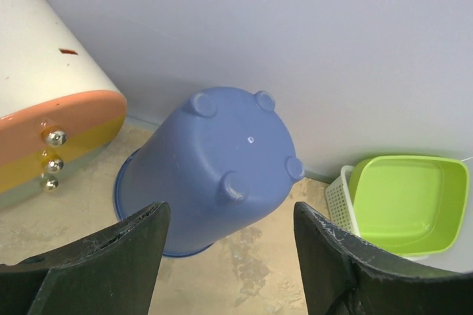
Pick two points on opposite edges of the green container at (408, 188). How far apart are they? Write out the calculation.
Physical size ≈ 29.0 cm
Opposite edges: (409, 155), (409, 254)
Size in the image = 254 - 155 = 99 px
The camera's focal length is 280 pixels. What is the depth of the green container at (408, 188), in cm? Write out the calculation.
Depth = focal length * physical size / size in the image = 280 * 29.0 / 99 = 82.0 cm
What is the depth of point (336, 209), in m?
0.785
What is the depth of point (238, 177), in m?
0.338
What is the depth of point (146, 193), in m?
0.418
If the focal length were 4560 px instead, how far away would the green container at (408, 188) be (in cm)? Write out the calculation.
Depth = focal length * physical size / size in the image = 4560 * 29.0 / 99 = 1335.8 cm
